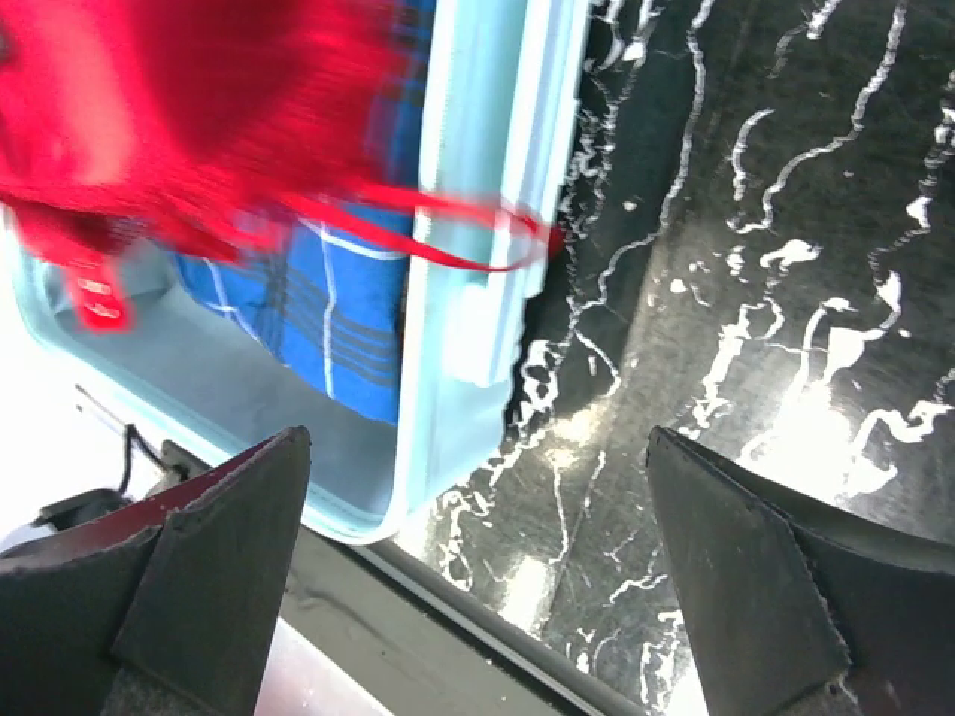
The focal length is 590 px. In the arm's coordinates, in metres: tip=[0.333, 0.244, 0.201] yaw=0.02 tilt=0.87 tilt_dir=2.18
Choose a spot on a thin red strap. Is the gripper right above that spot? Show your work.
Thin red strap: pixel (446, 258)
Spot straight below the gripper: (681, 346)
Error right in the picture ≈ -0.062 m
Error up in the picture ≈ 0.046 m
Picture right, in the arm's axes = (cos(yaw), sin(yaw)) = (cos(0.02), sin(0.02)) = (1.000, 0.020)
Picture up, in the arm's axes = (-sin(yaw), cos(yaw)) = (-0.020, 1.000)
Move = error right * picture right + error up * picture up = -0.062 * (1.000, 0.020) + 0.046 * (-0.020, 1.000) = (-0.063, 0.045) m
New position = tip + move = (0.333, 0.244) + (-0.063, 0.045) = (0.270, 0.289) m
Length of the move = sqrt((-0.063)^2 + 0.045^2) = 0.077 m
Lined up (within 0.02 m)? 0.077 >= 0.02, so no
